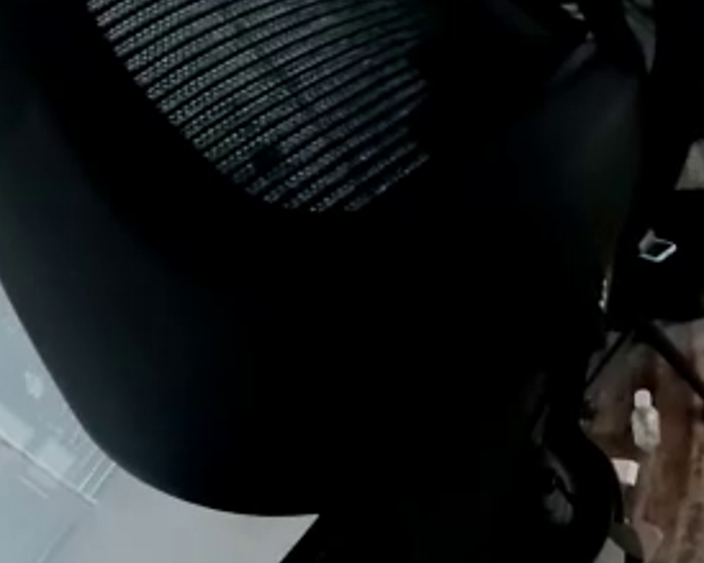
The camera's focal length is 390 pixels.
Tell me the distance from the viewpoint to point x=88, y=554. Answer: About 50.3 cm.
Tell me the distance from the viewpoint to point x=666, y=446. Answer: About 87.3 cm.
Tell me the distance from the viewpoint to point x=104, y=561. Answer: About 51.6 cm.
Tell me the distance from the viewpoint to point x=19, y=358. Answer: About 53.6 cm.
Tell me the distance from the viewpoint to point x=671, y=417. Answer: About 92.6 cm.
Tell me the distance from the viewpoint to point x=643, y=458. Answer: About 88.1 cm.
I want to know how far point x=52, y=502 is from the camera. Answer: About 49.7 cm.
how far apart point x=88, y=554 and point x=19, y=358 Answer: About 39.3 cm.
